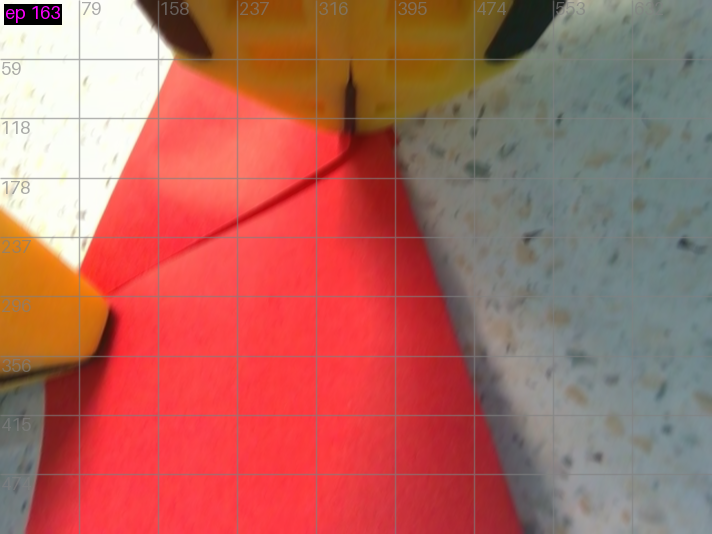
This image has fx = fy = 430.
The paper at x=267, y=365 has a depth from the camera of 8.2 cm.
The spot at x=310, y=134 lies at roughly 9.6 cm from the camera.
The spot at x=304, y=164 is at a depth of 9.4 cm.
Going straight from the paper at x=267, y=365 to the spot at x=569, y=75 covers 7.7 cm.
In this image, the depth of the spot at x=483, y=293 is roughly 7.2 cm.
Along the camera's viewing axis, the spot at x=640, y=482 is 5.7 cm out.
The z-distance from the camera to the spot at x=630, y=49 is 7.5 cm.
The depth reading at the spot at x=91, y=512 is 8.7 cm.
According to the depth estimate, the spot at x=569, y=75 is 7.8 cm from the camera.
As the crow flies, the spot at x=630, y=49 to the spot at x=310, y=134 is 6.2 cm.
